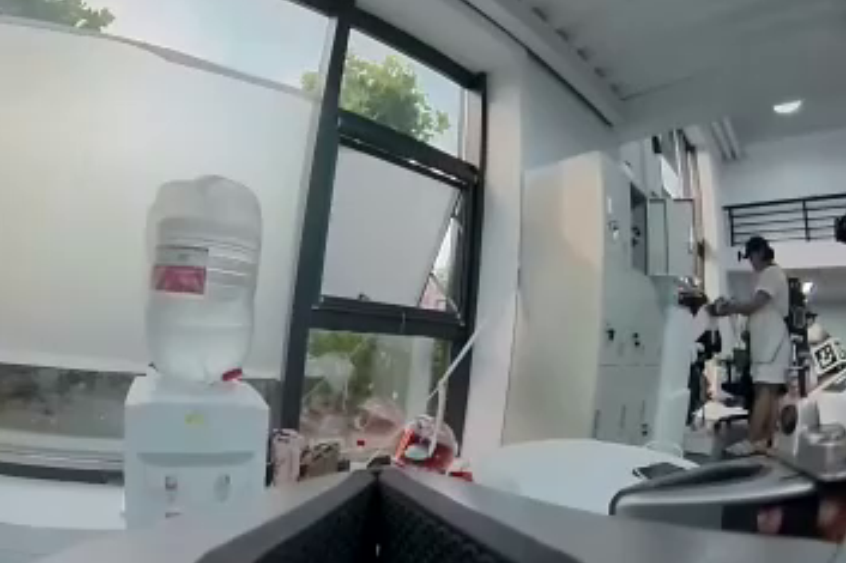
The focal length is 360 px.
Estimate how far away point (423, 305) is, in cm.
180.9
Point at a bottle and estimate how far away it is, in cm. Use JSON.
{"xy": [202, 226], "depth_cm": 70.2}
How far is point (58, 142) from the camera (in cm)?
94.4
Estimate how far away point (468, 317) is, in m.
1.823
